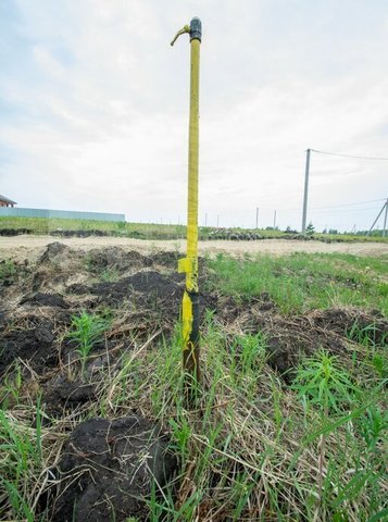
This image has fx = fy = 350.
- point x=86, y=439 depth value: 106.4 cm.
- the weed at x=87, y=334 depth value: 157.4 cm.
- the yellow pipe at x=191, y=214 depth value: 122.8 cm.
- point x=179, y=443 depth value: 111.4 cm.
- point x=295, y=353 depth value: 172.6 cm.
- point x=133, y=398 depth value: 131.5 cm.
